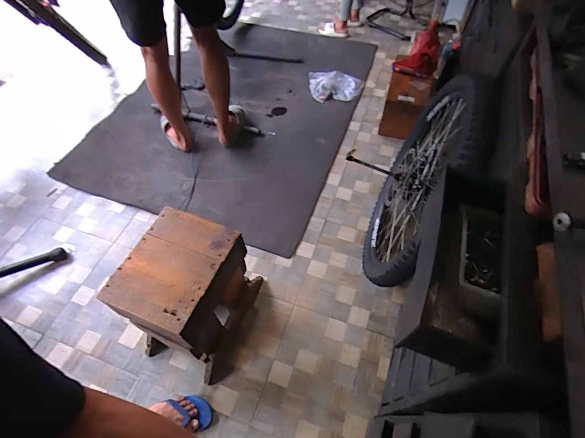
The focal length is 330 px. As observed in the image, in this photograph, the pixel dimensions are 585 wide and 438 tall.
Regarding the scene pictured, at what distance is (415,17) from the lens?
2.223m

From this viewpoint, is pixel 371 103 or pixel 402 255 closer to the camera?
pixel 402 255

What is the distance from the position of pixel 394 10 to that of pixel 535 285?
7.695 ft

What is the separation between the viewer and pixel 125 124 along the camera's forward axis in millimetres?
1723

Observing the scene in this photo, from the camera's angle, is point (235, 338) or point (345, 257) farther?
point (345, 257)

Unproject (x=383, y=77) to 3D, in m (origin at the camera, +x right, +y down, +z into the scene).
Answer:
(0.541, -0.843, 1.987)

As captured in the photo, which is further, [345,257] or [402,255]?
[345,257]

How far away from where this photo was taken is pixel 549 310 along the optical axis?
16.08 inches

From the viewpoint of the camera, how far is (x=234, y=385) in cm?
106.5

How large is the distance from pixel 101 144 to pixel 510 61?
1.745 m

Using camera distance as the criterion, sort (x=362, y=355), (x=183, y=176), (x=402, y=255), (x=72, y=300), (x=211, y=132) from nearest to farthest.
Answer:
(x=402, y=255) → (x=362, y=355) → (x=72, y=300) → (x=183, y=176) → (x=211, y=132)

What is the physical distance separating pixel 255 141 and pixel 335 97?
530mm

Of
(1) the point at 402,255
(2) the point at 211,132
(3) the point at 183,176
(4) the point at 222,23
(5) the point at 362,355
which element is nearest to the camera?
(1) the point at 402,255

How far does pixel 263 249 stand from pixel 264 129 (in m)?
0.724

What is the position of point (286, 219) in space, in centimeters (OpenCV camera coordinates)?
(-2.8, 0.3, 143.8)

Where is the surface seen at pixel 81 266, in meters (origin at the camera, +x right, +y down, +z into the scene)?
(-0.835, 0.188, 1.314)

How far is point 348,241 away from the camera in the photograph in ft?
4.429

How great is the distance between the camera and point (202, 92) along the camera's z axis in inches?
72.93

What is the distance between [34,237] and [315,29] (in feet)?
6.634

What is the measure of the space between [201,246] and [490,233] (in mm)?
680

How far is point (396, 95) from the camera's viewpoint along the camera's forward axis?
1.564m

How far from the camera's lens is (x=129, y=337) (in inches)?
45.77

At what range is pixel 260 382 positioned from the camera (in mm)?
1069
